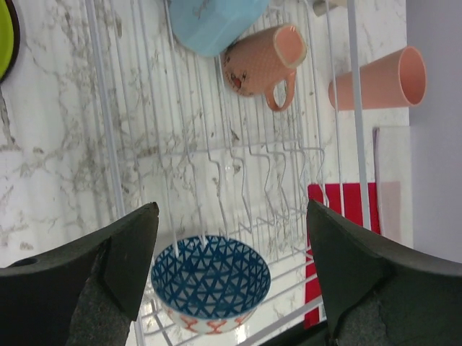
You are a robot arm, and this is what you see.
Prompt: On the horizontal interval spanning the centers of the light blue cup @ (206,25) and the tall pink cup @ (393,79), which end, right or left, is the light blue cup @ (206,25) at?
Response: left

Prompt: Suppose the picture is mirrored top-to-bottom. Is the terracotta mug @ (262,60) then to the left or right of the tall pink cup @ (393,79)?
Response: left

